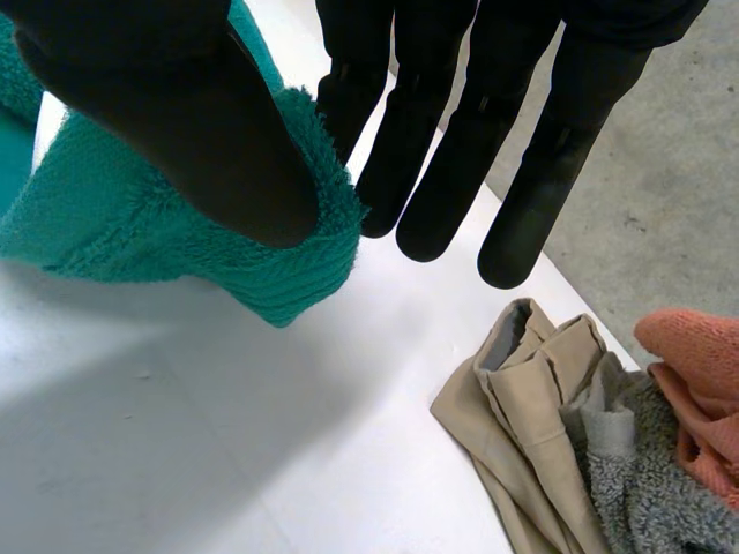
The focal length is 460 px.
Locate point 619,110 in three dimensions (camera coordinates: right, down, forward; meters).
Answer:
(0.301, -0.194, 0.535)

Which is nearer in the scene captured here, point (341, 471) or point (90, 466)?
point (90, 466)

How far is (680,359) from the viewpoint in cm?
23.3

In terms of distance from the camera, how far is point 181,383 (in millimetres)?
169

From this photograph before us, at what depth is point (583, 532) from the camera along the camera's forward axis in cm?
20.7

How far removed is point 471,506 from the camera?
9.01 inches

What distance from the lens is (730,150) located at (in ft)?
1.619

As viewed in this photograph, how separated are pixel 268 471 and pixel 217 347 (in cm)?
5.3

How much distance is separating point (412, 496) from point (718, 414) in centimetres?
13.8

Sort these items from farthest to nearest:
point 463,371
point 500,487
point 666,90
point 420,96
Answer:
point 666,90 → point 463,371 → point 500,487 → point 420,96

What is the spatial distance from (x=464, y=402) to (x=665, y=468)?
0.095 metres

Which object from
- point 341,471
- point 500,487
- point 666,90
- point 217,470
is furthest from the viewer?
point 666,90

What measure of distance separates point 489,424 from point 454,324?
9.9 centimetres

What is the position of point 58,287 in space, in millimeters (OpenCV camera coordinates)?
(-110, 5, 161)

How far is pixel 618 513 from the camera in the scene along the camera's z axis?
194 millimetres

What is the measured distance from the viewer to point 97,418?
0.144 metres

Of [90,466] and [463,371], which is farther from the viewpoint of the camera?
[463,371]

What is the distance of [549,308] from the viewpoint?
0.489m

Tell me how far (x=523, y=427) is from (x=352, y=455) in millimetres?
85

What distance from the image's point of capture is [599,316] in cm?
60.2

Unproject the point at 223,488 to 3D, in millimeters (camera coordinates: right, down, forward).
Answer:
(-49, 75, 157)

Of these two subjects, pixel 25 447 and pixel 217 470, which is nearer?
pixel 25 447

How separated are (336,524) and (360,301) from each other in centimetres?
12.6
